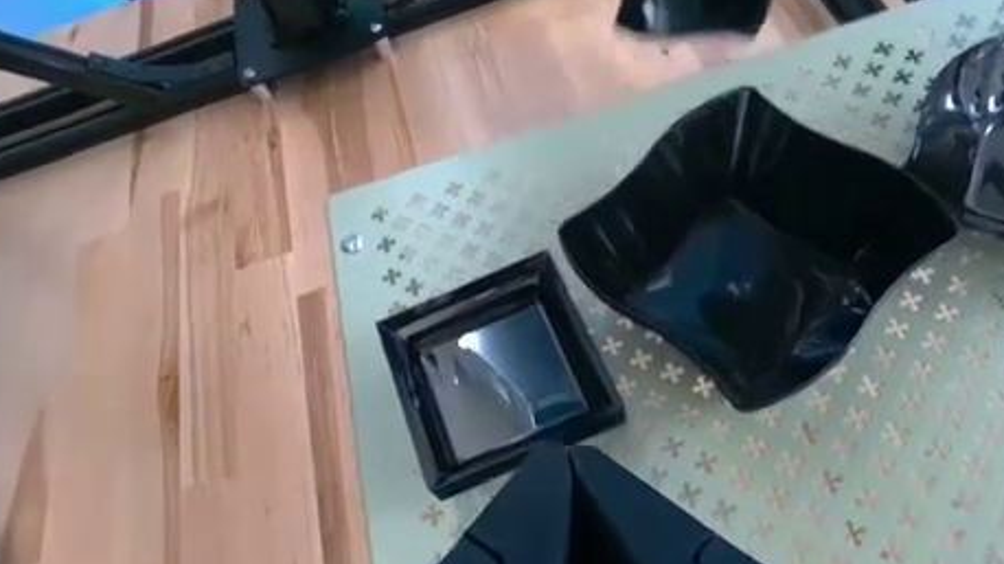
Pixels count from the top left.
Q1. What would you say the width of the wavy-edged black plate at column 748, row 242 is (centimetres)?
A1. 8.7 cm

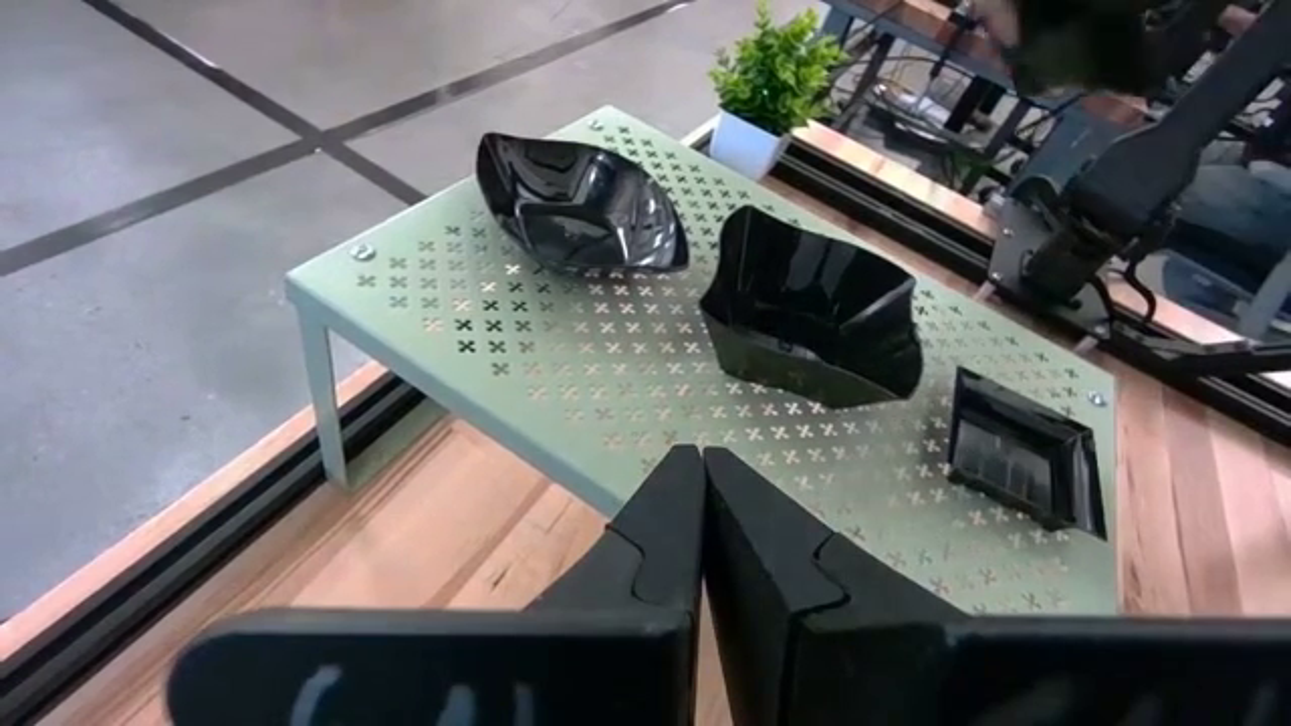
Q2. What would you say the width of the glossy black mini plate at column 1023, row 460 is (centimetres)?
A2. 5.8 cm

